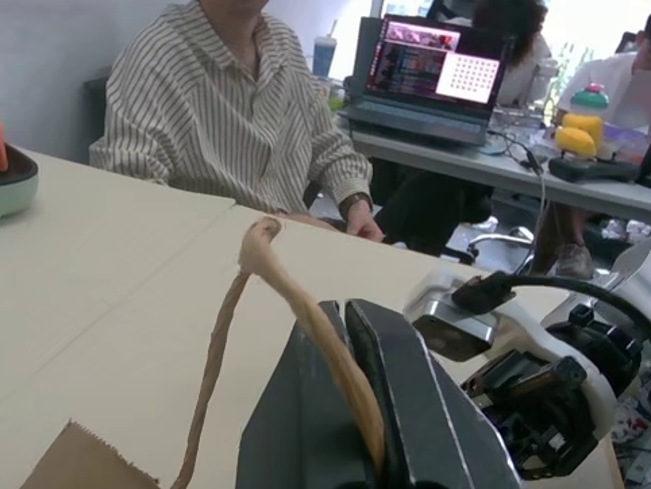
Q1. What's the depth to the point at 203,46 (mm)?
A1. 946 millimetres

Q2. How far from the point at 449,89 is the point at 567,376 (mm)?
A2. 1246 millimetres

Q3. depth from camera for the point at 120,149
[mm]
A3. 908 millimetres

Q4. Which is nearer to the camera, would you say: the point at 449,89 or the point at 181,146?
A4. the point at 181,146

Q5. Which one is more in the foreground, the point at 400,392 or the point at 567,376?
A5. the point at 400,392

